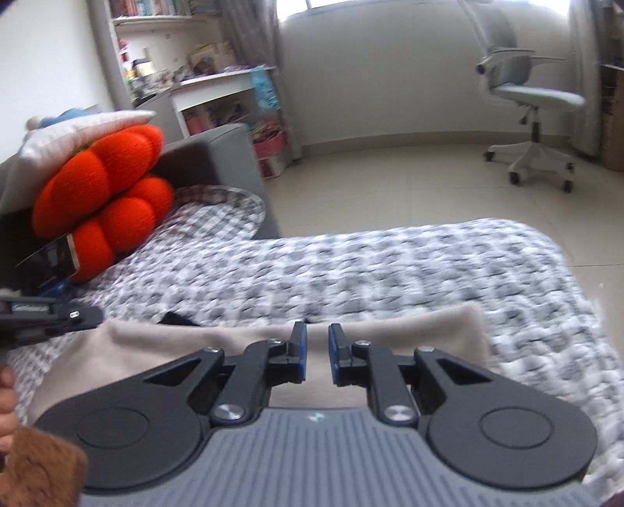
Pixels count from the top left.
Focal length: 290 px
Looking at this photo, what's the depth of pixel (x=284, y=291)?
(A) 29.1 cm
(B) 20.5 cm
(A)
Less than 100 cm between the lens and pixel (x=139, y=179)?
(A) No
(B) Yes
(B)
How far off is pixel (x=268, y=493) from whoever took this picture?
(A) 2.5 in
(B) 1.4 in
(B)
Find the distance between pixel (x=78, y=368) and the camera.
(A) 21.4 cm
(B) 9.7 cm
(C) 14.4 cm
(A)
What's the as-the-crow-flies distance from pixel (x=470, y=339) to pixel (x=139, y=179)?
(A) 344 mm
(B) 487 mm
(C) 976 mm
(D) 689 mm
(D)
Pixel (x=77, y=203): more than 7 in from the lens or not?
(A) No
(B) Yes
(B)
